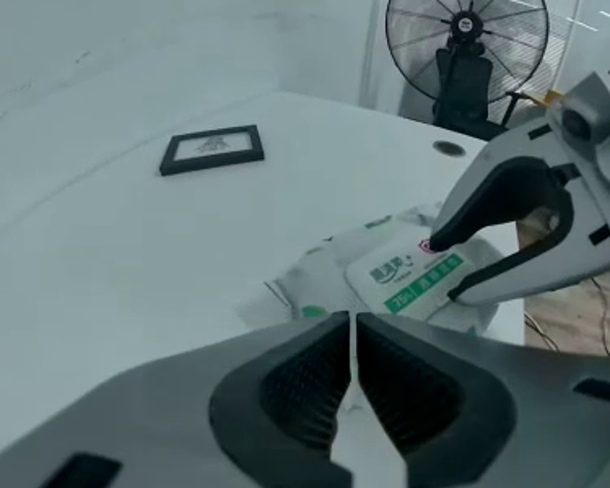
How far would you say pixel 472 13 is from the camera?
0.598m

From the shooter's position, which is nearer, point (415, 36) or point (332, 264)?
point (332, 264)

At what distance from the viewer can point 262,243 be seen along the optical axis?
0.835ft

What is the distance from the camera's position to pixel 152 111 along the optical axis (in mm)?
387

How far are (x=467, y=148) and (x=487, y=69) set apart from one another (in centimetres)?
162.1

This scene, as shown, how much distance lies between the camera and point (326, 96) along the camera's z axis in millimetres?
844

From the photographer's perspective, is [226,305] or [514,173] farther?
[226,305]

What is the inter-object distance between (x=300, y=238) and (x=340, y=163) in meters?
0.159

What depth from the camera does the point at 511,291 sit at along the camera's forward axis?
0.108 m

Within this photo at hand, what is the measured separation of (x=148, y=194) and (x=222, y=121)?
24.2 centimetres

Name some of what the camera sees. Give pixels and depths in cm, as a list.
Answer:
- pack (392, 272): 17.4 cm

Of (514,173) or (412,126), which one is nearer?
(514,173)

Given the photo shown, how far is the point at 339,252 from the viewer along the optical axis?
19.4cm

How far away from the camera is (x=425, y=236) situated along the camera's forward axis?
0.647 ft

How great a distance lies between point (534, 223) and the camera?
1.237m

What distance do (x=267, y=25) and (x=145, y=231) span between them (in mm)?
567

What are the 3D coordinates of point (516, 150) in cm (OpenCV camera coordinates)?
(12.8, -5.2, 10.8)

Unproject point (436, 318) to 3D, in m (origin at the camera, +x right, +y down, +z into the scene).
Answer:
(0.087, 0.054, 0.154)
